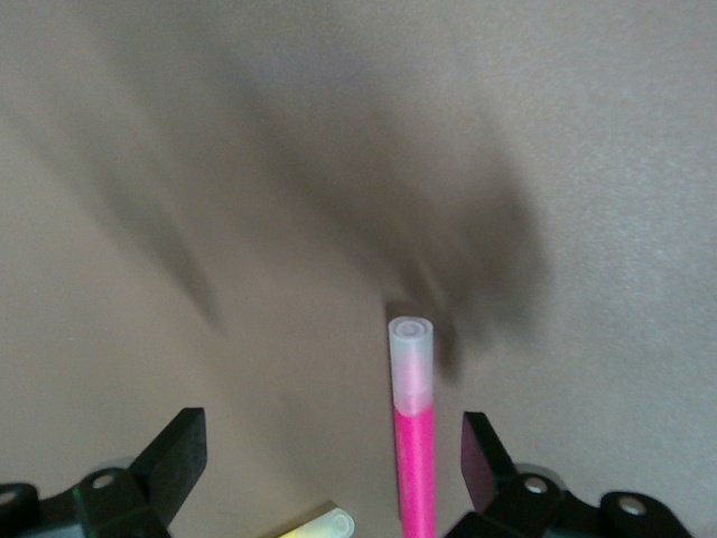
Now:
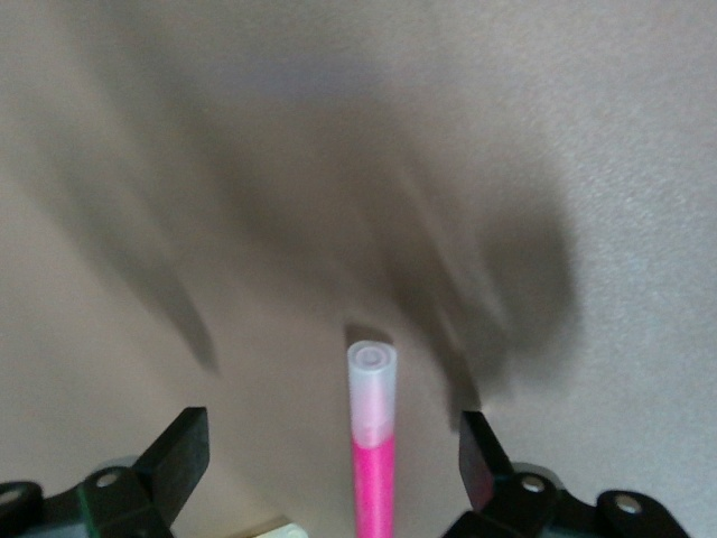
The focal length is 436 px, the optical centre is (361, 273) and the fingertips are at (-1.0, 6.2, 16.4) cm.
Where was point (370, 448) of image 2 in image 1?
[411, 416]
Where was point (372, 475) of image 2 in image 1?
[414, 445]
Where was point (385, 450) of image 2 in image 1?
[426, 418]
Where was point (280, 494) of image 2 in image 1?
[325, 477]
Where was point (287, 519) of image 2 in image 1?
[333, 503]
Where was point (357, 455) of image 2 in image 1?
[400, 423]
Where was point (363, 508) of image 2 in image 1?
[406, 479]
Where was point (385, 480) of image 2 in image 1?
[427, 450]
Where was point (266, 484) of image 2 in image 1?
[312, 468]
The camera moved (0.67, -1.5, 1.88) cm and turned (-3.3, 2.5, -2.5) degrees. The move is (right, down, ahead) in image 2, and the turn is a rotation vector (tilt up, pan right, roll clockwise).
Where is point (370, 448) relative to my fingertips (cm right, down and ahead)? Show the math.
Same point in image 1: (411, 416)
Lens distortion: small
Without the rotation = (411, 416) rotated by (3.3, -2.5, 2.5) degrees = (386, 390)
Parallax in y = 390 − 448 = -58 px
Pixels from centre = 390 − 273 = 117 px
Depth = (focal length × move down − pixels from centre × move ahead) ÷ parallax = (436 × (-1.5) − 117 × 1.88) ÷ (-58) = (-654 − 219.96) ÷ (-58) = -873.96 ÷ (-58) = 15.1 cm
Right of the camera = (x − centre x) × depth ÷ focal length = (370 − 361) × 15.1 ÷ 436 = 0.3 cm
Down from the camera = (y − centre y) × depth ÷ focal length = (448 − 273) × 15.1 ÷ 436 = 6.1 cm
Offset = (right, down, depth) − fingertips = (0.3, 6.1, 15.1) − (-1.0, 6.2, 16.4) = (1.3, -0.1, -1.3) cm
Between the fingers? yes
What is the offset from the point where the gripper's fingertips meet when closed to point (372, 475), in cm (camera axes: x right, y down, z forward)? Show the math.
Same point in image 1: (414, 445)
Lens distortion: small
Without the rotation = (414, 445) rotated by (3.3, -2.5, 2.5) degrees = (387, 418)
Parallax in y = 418 − 475 = -57 px
Pixels from centre = 418 − 273 = 145 px
Depth = (focal length × move down − pixels from centre × move ahead) ÷ parallax = (436 × (-1.5) − 145 × 1.88) ÷ (-57) = (-654 − 272.6) ÷ (-57) = -926.6 ÷ (-57) = 16.3 cm
Right of the camera = (x − centre x) × depth ÷ focal length = (372 − 361) × 16.3 ÷ 436 = 0.4 cm
Down from the camera = (y − centre y) × depth ÷ focal length = (475 − 273) × 16.3 ÷ 436 = 7.6 cm
Offset = (right, down, depth) − fingertips = (0.4, 7.6, 16.3) − (-1.0, 6.2, 16.4) = (1.4, 1.4, -0.1) cm
Between the fingers? maybe
